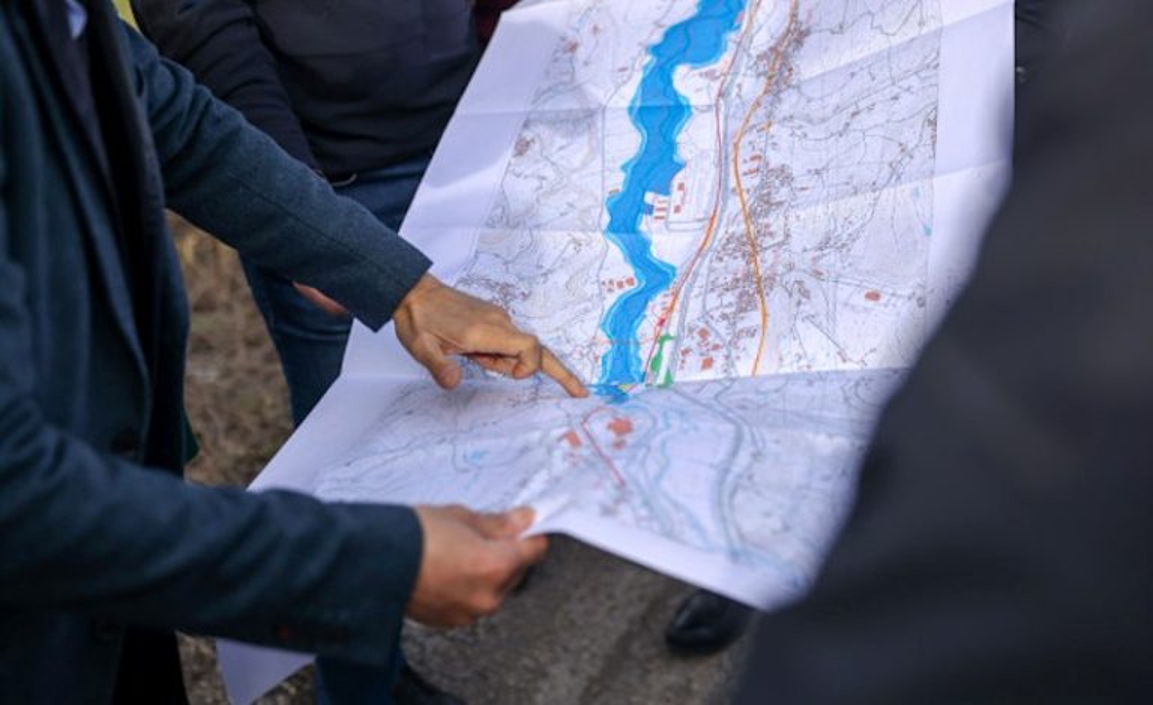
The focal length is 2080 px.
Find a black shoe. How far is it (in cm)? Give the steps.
Location: (706, 624)
Edge pixels: (665, 638), (752, 609)
Span in pixels = √((752 - 665)² + (638 - 609)²) = 92 px
Actual span ≈ 14.0 cm
Depth = focal length × actual span / span in pixels = 2080 × 14.0 / 92 = 316.5 cm
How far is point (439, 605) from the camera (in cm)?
187.8
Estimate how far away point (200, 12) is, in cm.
261.7
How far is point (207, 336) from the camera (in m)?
4.249
